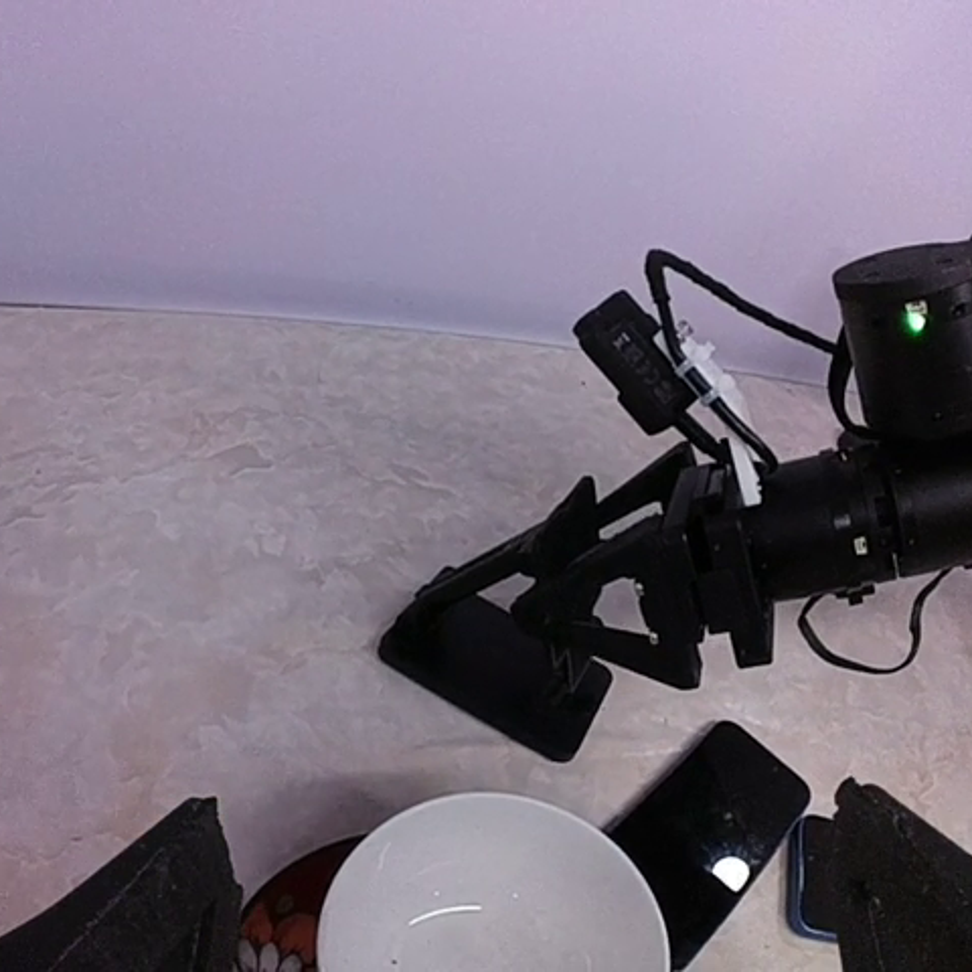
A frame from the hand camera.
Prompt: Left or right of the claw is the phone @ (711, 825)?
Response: Right!

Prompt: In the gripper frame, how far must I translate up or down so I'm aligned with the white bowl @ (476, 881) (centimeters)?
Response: I'd say 15.2 centimeters down.

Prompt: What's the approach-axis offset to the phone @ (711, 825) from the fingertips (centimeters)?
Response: About 15.2 centimeters.

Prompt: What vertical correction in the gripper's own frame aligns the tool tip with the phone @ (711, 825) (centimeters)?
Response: It's 20.5 centimeters down in the gripper's frame.

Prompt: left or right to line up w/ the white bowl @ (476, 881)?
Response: Left!

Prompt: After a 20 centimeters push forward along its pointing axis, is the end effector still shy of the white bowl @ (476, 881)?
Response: No.

